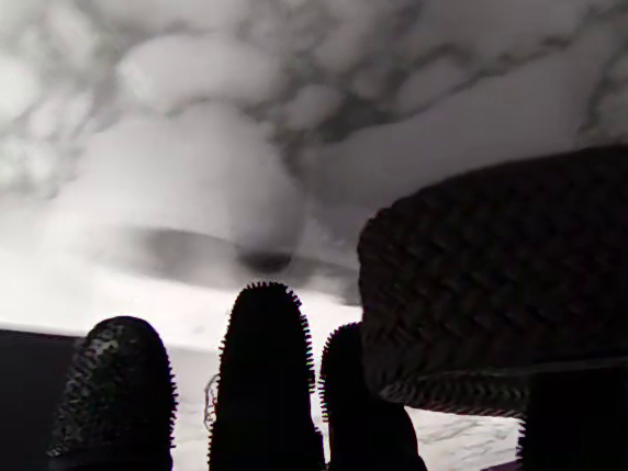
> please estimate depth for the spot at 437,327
Approximately 4.0in.
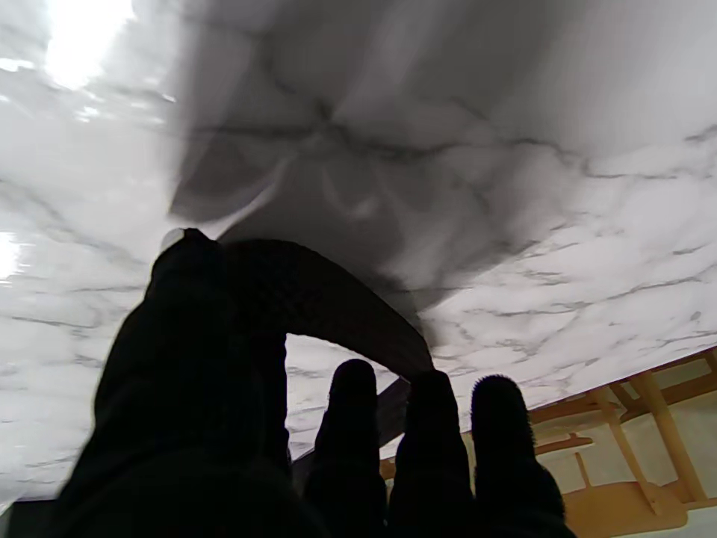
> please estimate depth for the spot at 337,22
Approximately 3.2in.
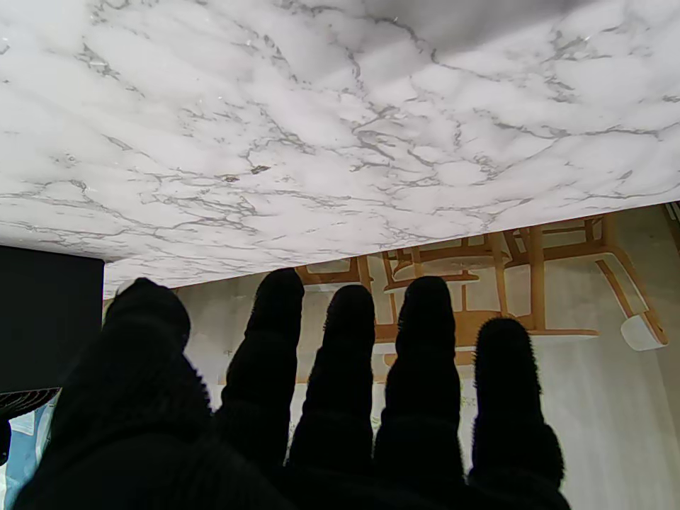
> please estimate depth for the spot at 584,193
Approximately 13.3in.
